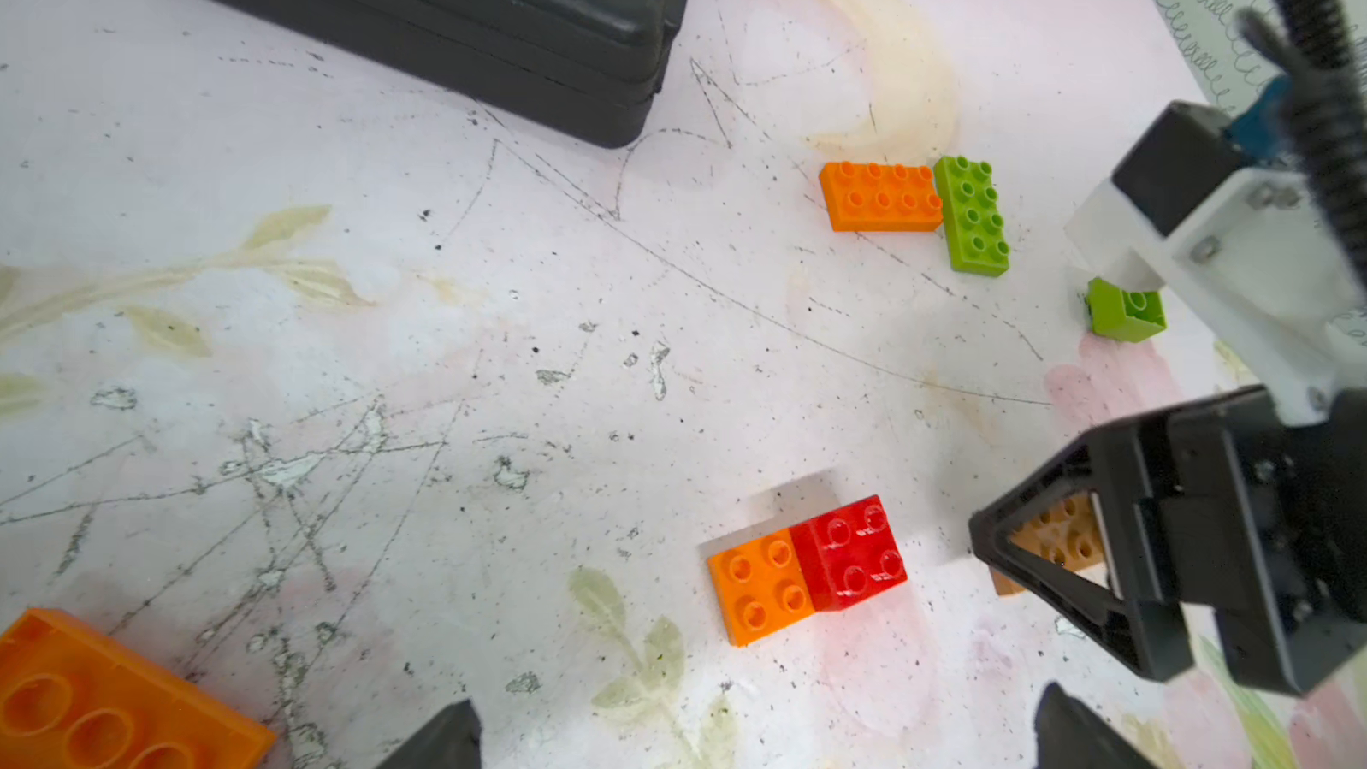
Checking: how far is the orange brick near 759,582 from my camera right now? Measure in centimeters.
21.2 centimeters
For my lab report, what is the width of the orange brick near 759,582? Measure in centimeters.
3.3 centimeters
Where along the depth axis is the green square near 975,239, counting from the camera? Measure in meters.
0.306 meters
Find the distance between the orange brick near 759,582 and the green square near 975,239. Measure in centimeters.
20.7 centimeters
